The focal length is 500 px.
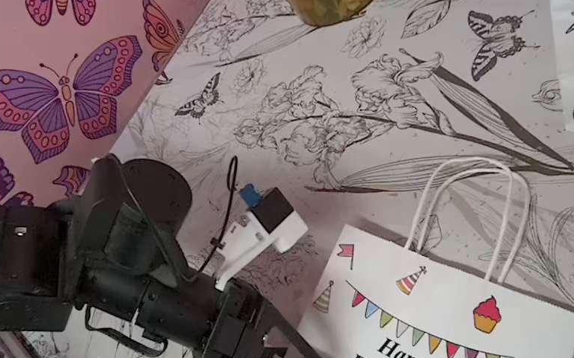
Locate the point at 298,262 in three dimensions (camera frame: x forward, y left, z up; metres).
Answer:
(0.531, -0.012, -0.081)

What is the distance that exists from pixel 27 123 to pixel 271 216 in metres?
0.55

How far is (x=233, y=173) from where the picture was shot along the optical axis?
645 millimetres

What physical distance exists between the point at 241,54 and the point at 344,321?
0.44 m

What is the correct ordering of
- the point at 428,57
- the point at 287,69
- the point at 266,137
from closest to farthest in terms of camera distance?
1. the point at 428,57
2. the point at 266,137
3. the point at 287,69

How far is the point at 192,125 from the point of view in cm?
73.7

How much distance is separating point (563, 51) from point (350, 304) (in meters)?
0.27

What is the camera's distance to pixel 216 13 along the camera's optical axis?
2.813 ft

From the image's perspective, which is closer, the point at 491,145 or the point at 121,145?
the point at 491,145

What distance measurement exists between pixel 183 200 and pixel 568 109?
13.11 inches

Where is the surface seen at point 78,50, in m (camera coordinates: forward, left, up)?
(0.819, 0.344, 0.199)

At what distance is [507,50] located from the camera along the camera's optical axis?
531 millimetres

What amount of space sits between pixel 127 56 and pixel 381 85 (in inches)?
19.60

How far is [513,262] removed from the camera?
1.403 feet

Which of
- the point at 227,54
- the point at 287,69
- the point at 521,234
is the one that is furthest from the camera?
the point at 227,54

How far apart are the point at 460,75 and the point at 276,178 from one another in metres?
0.23

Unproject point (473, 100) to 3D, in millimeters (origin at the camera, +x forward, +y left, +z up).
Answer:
(523, -192, 77)

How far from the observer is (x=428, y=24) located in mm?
604

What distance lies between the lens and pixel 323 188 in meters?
0.56

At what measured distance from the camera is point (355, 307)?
473 millimetres

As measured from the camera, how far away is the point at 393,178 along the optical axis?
1.718 feet

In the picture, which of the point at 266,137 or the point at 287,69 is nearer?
the point at 266,137

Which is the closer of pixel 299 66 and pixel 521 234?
pixel 521 234
